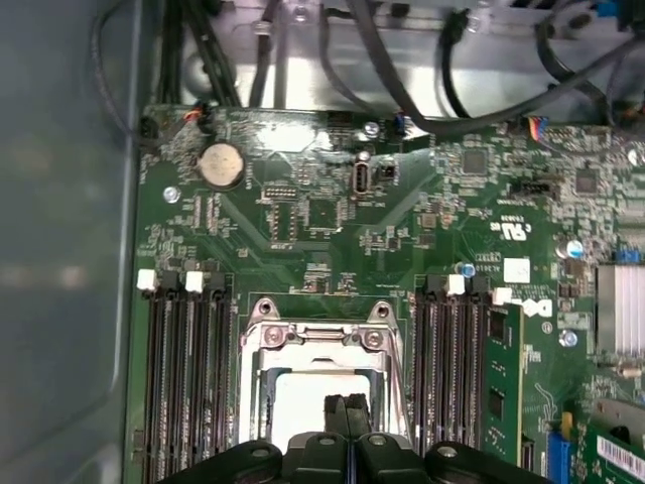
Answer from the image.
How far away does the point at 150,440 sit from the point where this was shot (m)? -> 0.18
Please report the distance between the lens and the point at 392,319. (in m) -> 0.19
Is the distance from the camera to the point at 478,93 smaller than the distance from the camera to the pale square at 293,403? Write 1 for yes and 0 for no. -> 0
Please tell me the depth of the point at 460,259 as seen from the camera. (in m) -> 0.20
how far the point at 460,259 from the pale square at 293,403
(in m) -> 0.10
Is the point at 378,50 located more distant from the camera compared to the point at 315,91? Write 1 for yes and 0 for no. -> 0
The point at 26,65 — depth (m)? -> 0.12
